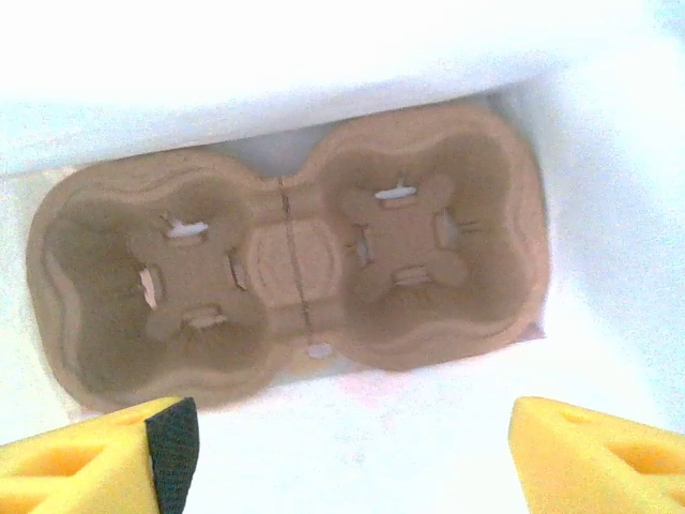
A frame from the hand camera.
<question>what depth is the surface at <193, 469> at
Use millimeters. Format: JSON</question>
<answer>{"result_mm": 91}</answer>
<question>Let me know the depth of the surface at <639, 441>. Use millimeters. Format: JSON</question>
<answer>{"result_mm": 68}</answer>
<question>How far from the camera would you say the surface at <154, 419> is, in millimeters? Format: JSON</question>
<answer>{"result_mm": 77}</answer>
